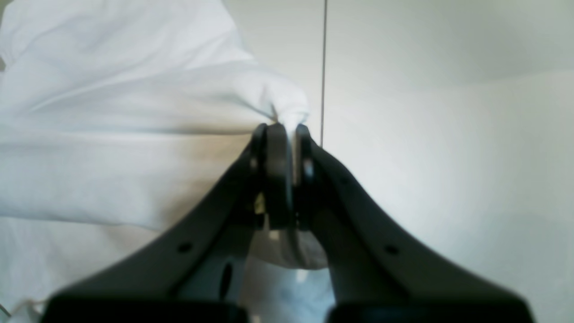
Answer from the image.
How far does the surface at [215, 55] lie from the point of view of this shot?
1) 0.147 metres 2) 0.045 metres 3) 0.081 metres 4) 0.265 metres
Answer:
1
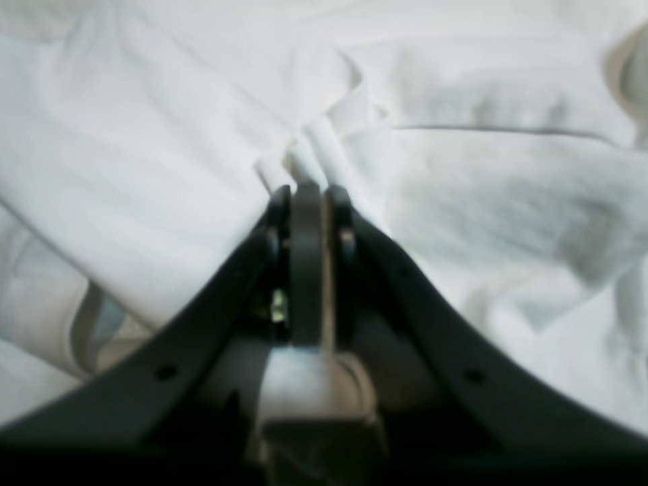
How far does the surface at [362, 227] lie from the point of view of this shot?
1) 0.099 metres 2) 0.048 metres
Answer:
1
